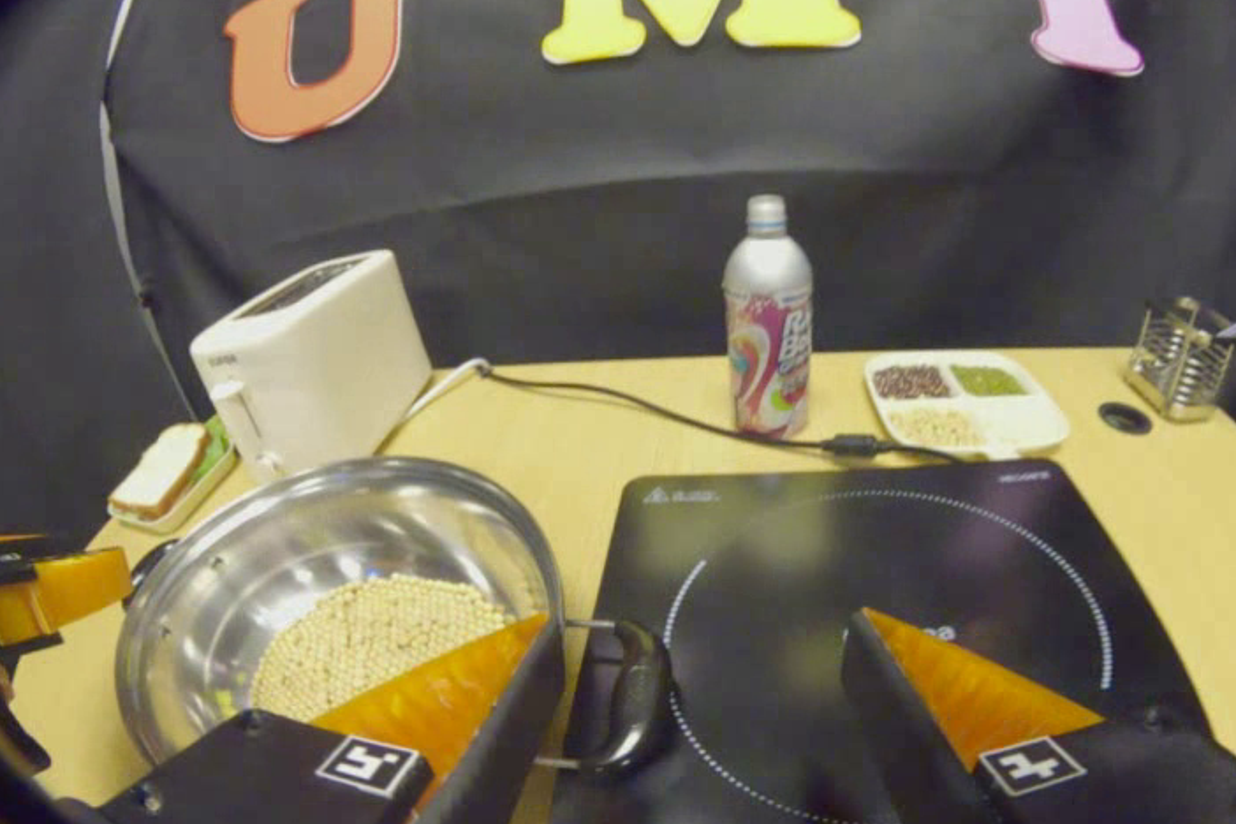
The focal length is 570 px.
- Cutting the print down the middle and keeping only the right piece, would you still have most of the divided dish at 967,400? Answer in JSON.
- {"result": "yes"}
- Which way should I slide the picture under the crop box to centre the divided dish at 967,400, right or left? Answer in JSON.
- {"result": "left"}
